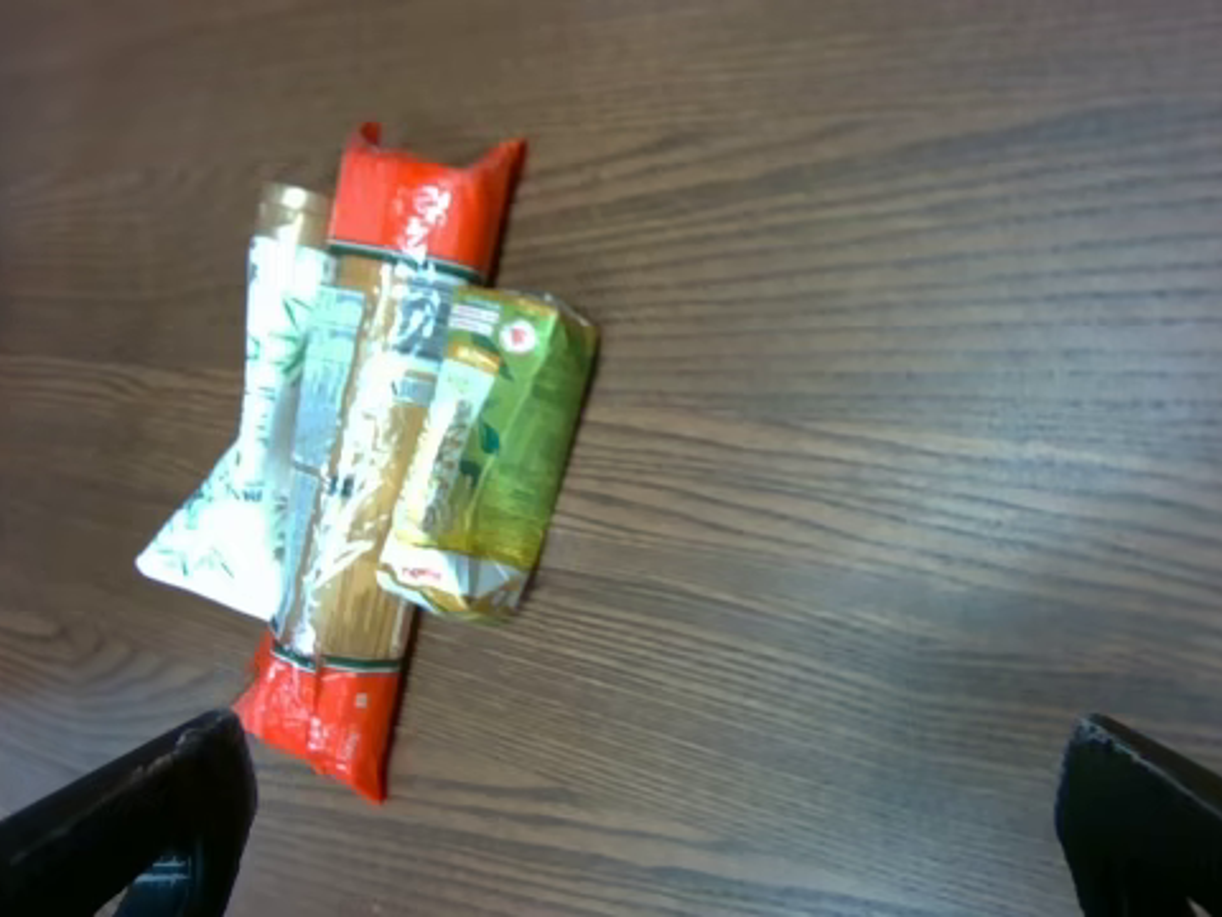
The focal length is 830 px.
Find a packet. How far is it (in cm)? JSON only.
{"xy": [217, 548], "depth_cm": 40.9}
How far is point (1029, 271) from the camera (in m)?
0.291
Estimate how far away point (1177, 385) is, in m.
0.269
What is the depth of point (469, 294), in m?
0.343
